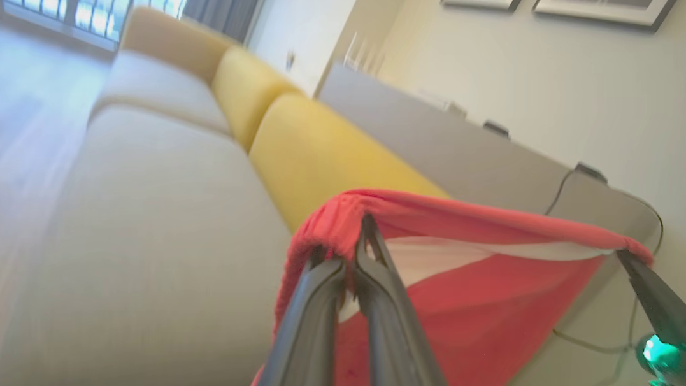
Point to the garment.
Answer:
(481,295)

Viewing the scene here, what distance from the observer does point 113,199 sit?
2.082 ft

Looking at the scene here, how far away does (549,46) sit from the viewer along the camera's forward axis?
1077 millimetres

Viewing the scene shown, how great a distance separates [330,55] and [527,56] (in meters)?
0.99

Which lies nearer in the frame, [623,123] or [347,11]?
[623,123]

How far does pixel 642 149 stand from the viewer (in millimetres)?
834

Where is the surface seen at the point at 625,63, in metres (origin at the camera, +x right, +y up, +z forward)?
(0.872, 0.397, 0.894)

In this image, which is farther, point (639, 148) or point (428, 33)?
point (428, 33)

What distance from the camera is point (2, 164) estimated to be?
3.079 feet

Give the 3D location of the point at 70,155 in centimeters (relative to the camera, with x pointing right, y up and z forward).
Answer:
(-100.5, 13.8, 111.7)

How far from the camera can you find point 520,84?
1.13 metres

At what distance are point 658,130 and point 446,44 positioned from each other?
0.91 meters

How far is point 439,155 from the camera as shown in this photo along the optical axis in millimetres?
1013

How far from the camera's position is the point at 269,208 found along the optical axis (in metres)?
0.89

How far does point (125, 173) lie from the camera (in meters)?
0.72

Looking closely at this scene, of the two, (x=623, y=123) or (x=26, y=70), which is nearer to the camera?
(x=623, y=123)

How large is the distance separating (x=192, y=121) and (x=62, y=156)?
0.49 m

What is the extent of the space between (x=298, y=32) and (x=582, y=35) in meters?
1.68
